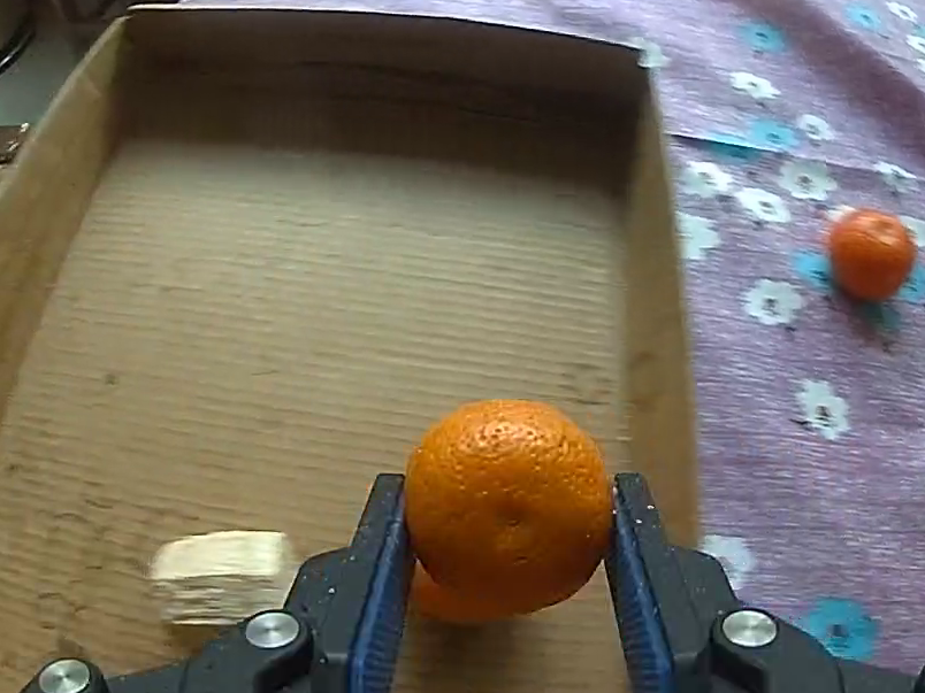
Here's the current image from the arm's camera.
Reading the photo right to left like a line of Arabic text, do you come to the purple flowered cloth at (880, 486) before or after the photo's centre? before
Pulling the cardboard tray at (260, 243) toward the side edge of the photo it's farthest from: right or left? right
